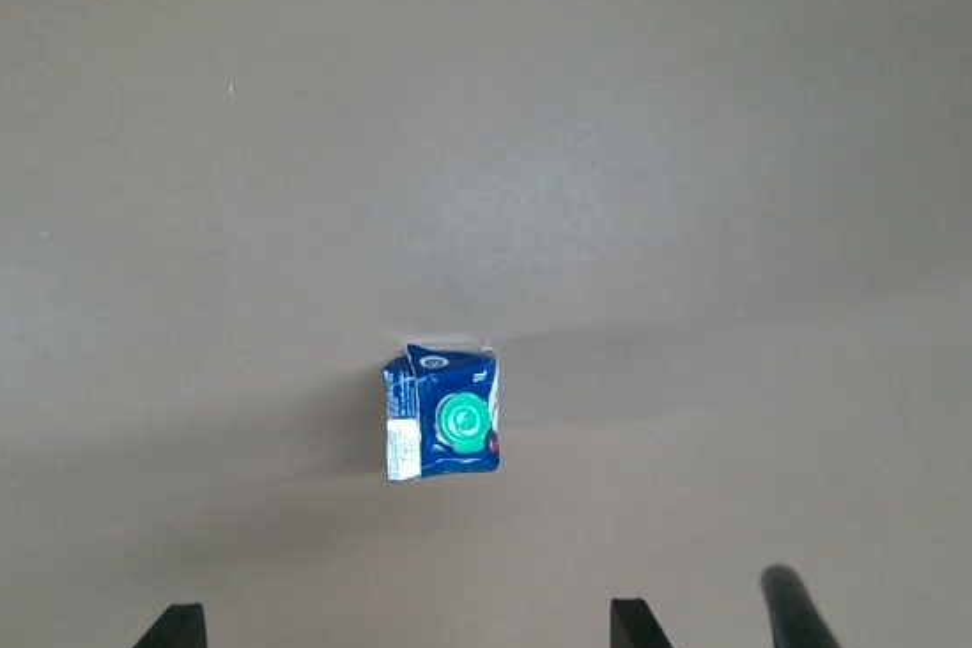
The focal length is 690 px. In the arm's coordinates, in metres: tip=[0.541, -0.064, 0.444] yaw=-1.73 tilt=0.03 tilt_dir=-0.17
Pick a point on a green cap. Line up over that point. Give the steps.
Green cap: at (462, 420)
Going straight down, the gripper lands at: (432, 423)
Error right in the image ≈ 0.018 m
Error up in the image ≈ 0.002 m
Image right, in the arm's axes = (cos(yaw), sin(yaw)) = (cos(-1.73), sin(-1.73)) = (-0.159, -0.987)
Image up, in the arm's axes = (-sin(yaw), cos(yaw)) = (0.987, -0.159)
Move = error right × image right + error up × image up = 0.018 × (-0.159, -0.987) + 0.002 × (0.987, -0.159) = (-0.001, -0.018) m
New position = tip + move = (0.541, -0.064) + (-0.001, -0.018) = (0.540, -0.082) m
Distance to move = √((-0.001)² + (-0.018)²) = 0.018 m
Lined up to begin with (within 0.02 m)? 0.018 < 0.02, so yes
